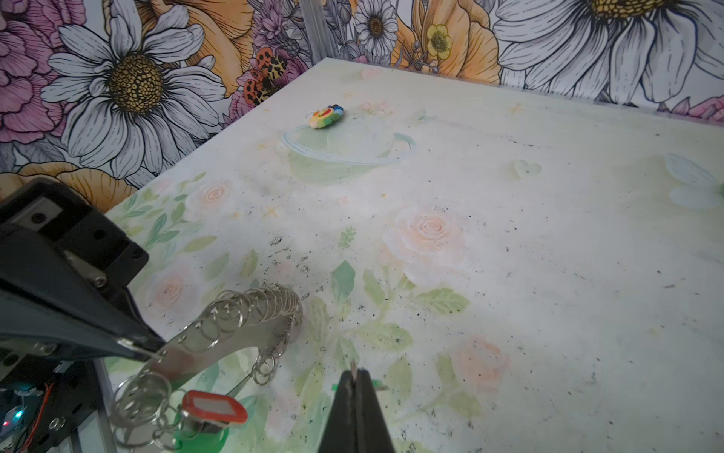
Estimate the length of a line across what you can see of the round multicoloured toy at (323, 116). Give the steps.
Actual size ~ 7.1 cm
Opposite edges: (309, 124), (342, 108)
Size in the image = sqrt((342 - 309)**2 + (124 - 108)**2) = 37 px
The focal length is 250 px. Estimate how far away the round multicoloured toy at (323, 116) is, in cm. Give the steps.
Depth = focal length * actual size / size in the image = 250 * 7.1 / 37 = 48.0 cm
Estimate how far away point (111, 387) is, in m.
0.296
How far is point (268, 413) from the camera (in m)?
0.248
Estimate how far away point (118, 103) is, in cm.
48.7
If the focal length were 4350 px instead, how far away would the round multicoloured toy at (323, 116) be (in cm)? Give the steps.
Depth = focal length * actual size / size in the image = 4350 * 7.1 / 37 = 834.7 cm
